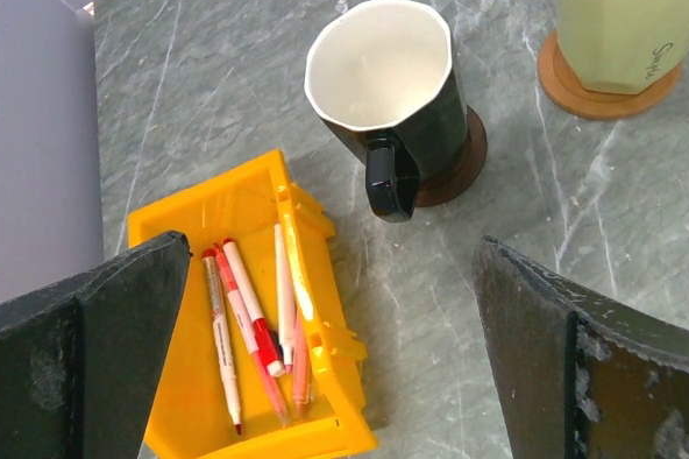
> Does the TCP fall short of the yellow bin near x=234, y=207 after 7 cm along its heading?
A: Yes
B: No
A: Yes
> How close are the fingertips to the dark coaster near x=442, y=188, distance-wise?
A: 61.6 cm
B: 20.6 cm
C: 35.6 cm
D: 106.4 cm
B: 20.6 cm
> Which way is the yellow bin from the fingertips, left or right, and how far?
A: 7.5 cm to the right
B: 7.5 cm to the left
B: 7.5 cm to the left
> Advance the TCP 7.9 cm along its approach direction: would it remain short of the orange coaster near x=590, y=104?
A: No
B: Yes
B: Yes
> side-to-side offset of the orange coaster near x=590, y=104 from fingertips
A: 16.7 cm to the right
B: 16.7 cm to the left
A: 16.7 cm to the right
